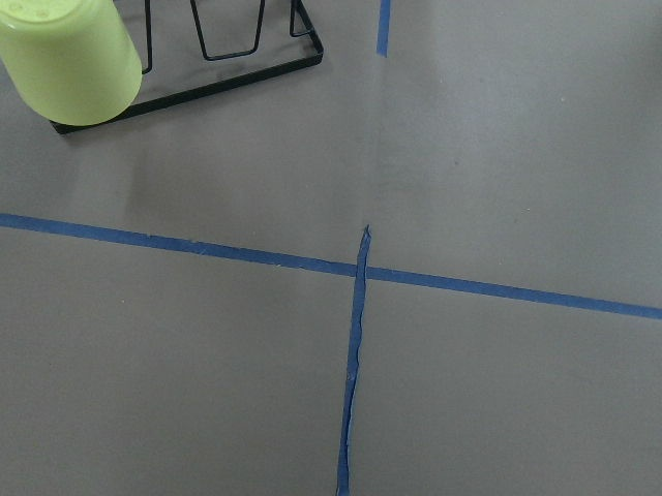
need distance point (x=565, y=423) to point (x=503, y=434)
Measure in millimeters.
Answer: 56 mm
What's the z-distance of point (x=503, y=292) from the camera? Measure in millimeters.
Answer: 407 mm
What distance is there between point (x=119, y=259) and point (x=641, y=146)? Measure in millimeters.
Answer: 489 mm
